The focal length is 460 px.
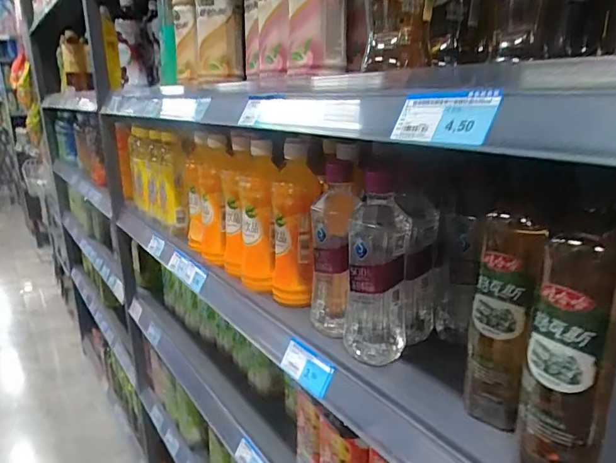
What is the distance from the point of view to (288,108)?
0.50 meters

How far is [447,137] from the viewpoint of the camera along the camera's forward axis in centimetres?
30.3

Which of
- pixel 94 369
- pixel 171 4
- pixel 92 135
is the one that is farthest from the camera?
pixel 94 369

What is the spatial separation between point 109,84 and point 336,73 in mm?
915

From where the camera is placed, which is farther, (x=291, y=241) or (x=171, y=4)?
(x=171, y=4)

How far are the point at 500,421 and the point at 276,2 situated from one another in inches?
18.52

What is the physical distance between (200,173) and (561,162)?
0.61 meters

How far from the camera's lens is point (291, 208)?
593mm

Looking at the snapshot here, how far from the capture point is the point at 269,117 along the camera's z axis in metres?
0.55

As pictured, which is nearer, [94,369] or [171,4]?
[171,4]

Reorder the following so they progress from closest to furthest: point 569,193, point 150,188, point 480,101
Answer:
point 480,101 < point 569,193 < point 150,188

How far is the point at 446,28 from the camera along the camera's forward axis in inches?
16.99

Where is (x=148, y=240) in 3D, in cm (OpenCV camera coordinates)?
(-34.7, 2.0, 101.2)

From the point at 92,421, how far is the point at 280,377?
1812 millimetres

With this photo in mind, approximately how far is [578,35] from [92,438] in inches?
89.03

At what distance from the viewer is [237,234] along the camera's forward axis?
2.387 ft

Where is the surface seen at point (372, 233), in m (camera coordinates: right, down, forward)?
(0.063, 0.002, 0.455)

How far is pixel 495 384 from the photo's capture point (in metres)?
0.39

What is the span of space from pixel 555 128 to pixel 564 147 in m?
0.01

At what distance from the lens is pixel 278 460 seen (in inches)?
27.11

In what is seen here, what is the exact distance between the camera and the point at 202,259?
800 mm

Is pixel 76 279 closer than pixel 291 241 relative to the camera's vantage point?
No

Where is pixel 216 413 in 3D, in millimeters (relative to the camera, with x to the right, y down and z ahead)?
(-165, 329, 842)
